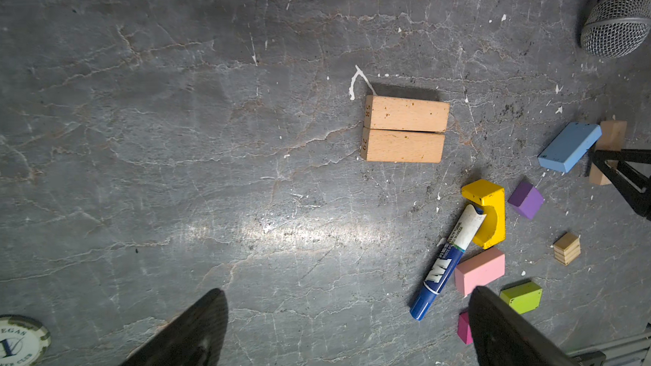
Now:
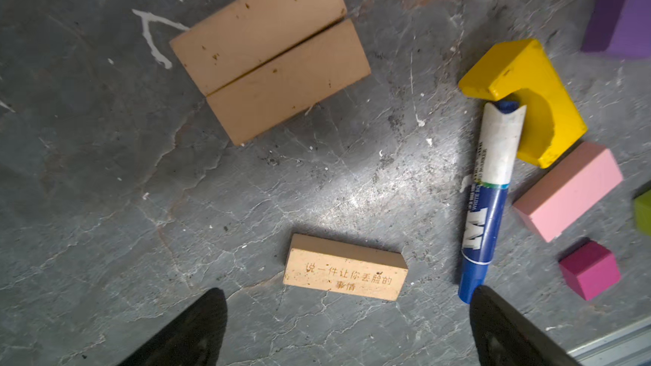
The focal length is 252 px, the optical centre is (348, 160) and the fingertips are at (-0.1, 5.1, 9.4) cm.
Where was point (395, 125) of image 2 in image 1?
[428, 192]
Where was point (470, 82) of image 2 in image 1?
[470, 190]
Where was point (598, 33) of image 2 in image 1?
[517, 197]
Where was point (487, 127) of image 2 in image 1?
[466, 216]
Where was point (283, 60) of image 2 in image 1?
[411, 134]
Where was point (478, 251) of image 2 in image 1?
[437, 284]
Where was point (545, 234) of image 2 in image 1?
[465, 291]
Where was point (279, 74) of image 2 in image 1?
[406, 139]
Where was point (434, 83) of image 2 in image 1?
[452, 181]
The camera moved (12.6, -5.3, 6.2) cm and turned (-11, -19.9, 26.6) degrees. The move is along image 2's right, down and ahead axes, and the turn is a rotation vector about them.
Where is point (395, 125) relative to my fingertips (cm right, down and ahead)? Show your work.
In image 1: (428, 192)
Lens distortion: small
With the camera's turn undone = (428, 192) rotated by (11, 19.9, -26.6) degrees = (535, 75)
Parallax in x = 535 - 395 = 140 px
Pixels from centre = 535 - 348 = 187 px
Depth = (focal length · move right - pixels from centre · move ahead) / parallax = (252 · 12.6 - 187 · 6.2) / 140 = (3175.2 - 1159.4) / 140 = 2015.8 / 140 = 14.4 cm
Right of the camera = (x - centre x) · depth / focal length = (395 - 348) · 14.4 / 252 = 2.7 cm
Down from the camera = (y - centre y) · depth / focal length = (125 - 160) · 14.4 / 252 = -2.0 cm
Offset = (right, down, depth) - fingertips = (2.7, -2.0, 14.4) - (-0.1, 5.1, 9.4) = (2.8, -7.1, 5.0) cm
If I closed now, would that point be between the fingertips? no
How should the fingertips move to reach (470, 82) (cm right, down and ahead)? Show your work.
In image 1: (470, 190)
Lens distortion: small
With the camera's turn undone = (470, 190) rotated by (11, 19.9, -26.6) degrees = (596, 44)
Parallax in x = 596 - 470 = 126 px
Pixels from centre = 596 - 348 = 248 px
Depth = (focal length · move right - pixels from centre · move ahead) / parallax = (252 · 12.6 - 248 · 6.2) / 126 = (3175.2 - 1537.6) / 126 = 1637.6 / 126 = 13.0 cm
Right of the camera ≈ 6.3 cm
Down from the camera ≈ -3.8 cm
Offset = (right, down, depth) - fingertips = (6.3, -3.8, 13.0) - (-0.1, 5.1, 9.4) = (6.4, -8.9, 3.6) cm
If I closed now, would that point be between the fingertips? no
